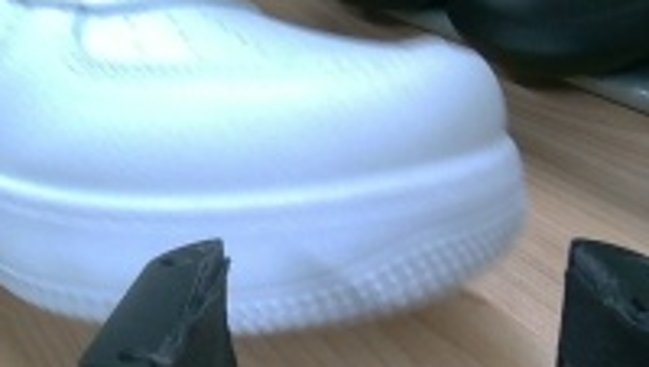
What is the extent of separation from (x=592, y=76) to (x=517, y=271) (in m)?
0.083

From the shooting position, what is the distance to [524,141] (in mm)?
253

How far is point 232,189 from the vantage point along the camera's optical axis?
136mm

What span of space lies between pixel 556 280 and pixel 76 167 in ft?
0.452

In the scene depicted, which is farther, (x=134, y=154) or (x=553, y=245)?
(x=553, y=245)

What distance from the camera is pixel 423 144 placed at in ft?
0.452

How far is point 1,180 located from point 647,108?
7.95 inches

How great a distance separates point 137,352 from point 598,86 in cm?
22.3

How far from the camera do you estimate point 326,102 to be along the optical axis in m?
0.135

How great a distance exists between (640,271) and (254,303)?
7.2cm

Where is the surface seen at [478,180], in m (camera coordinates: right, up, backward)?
(0.031, 0.000, -0.142)

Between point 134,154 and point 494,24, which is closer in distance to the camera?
point 134,154

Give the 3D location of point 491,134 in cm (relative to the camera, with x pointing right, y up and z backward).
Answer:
(3.5, 1.0, -14.8)

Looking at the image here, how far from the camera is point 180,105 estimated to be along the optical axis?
138 mm

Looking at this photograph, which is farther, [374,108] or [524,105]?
[524,105]

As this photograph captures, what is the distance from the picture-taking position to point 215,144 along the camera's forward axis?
0.135 metres

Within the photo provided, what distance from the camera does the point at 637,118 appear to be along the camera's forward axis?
0.245 m

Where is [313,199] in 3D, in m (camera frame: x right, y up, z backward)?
(-0.002, -0.003, -0.133)

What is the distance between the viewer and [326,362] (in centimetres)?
20.7

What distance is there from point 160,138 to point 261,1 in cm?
25.1

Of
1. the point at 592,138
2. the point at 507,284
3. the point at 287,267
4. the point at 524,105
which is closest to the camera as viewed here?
the point at 287,267

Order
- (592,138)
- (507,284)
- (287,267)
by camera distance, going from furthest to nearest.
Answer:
(592,138), (507,284), (287,267)

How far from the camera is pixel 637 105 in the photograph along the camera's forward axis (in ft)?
0.803
